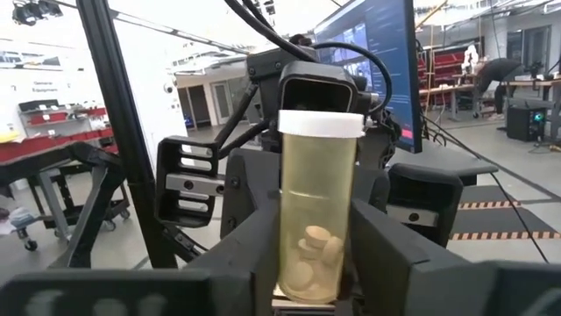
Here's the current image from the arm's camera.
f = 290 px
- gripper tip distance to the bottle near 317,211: 17 millimeters
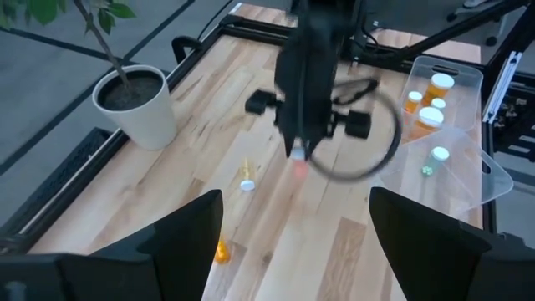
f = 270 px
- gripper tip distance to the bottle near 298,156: 357 millimeters
